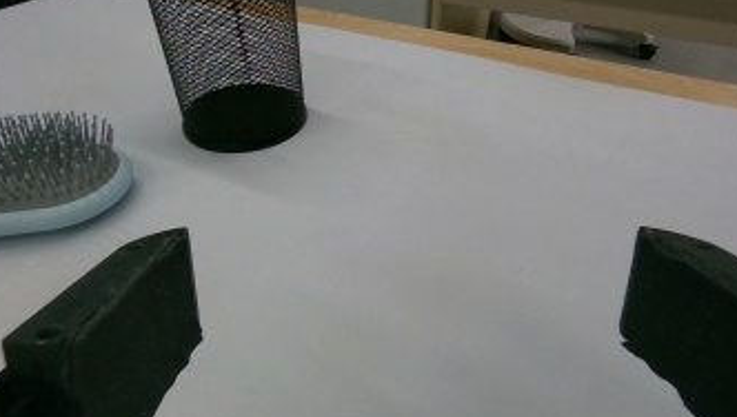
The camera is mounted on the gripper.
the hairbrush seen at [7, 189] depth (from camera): 236 mm
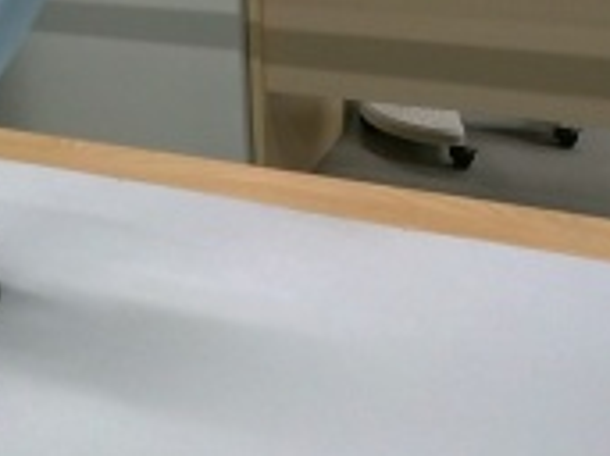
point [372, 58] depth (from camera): 1518 mm
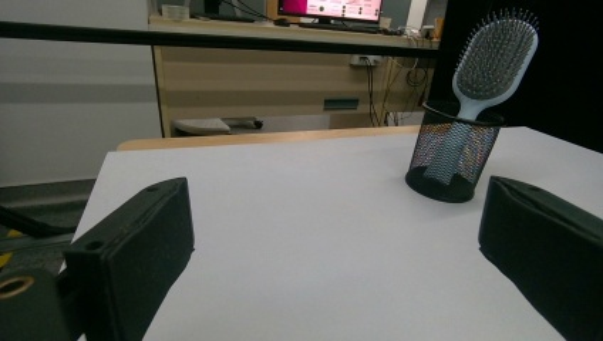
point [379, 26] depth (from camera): 1831 mm
